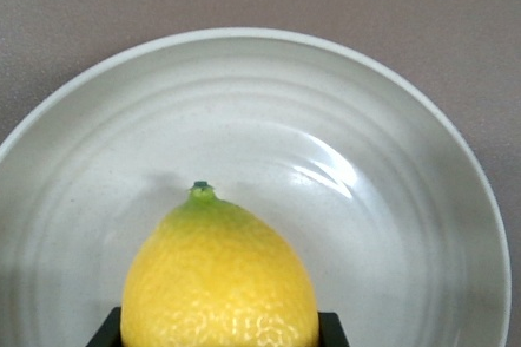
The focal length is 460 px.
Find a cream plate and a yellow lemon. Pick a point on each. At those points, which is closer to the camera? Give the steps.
Cream plate: pixel (368, 143), depth: about 16.8 cm
Yellow lemon: pixel (221, 285), depth: about 12.6 cm
Comparison: 12.6 < 16.8
Closer to the camera: yellow lemon
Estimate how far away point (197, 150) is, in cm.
16.5
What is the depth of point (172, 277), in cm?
12.8
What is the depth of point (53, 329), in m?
0.16
